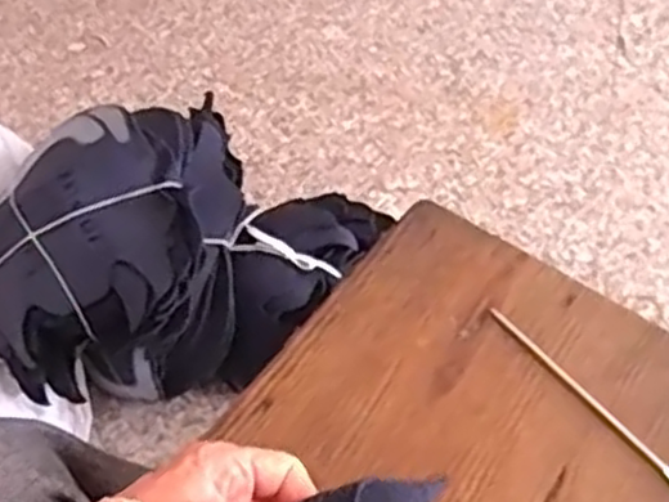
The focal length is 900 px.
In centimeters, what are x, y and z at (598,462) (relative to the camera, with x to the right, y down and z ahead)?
(13.2, 10.5, 44.8)

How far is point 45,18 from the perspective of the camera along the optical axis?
4.179ft

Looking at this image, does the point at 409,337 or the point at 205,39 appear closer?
the point at 409,337

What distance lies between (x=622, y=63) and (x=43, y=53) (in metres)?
0.783

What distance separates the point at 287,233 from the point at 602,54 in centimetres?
53.6

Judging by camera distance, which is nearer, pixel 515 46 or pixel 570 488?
pixel 570 488

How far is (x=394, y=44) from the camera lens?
1.226 m

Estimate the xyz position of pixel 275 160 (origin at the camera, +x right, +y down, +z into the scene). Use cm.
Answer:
(-7.2, -11.2, 111.3)

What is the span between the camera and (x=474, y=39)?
1235 millimetres

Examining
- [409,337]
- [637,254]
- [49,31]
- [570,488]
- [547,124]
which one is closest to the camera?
[570,488]

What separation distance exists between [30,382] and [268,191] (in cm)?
40.0

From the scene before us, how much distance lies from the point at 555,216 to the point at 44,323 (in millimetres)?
588

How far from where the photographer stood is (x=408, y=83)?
118.7 cm

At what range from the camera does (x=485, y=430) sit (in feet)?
1.517

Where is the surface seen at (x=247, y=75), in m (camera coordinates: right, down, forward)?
(-0.116, -0.234, 1.198)

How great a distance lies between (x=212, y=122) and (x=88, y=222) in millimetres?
185

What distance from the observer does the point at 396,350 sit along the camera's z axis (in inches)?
19.24

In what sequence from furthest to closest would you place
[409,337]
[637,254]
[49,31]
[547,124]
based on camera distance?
[49,31]
[547,124]
[637,254]
[409,337]

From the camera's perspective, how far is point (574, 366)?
48.1cm

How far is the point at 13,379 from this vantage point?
82.1cm

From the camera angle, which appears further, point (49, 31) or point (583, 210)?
point (49, 31)

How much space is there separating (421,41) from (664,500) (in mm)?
896

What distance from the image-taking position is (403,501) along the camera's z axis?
1.344 ft
